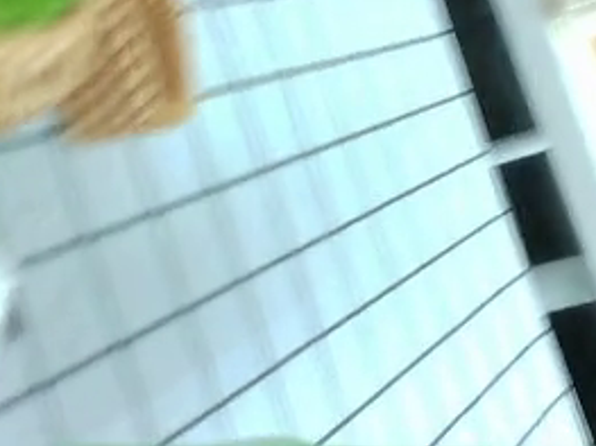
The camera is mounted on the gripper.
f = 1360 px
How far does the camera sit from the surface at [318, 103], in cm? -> It's about 68.1 cm away.
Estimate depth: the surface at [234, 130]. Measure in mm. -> About 603 mm.
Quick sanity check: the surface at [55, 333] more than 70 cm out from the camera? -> No.
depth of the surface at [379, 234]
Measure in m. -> I'd say 0.706 m.
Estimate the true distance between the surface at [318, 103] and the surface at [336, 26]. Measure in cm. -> Around 6.3 cm.
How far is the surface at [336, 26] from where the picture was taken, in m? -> That's 0.724 m.
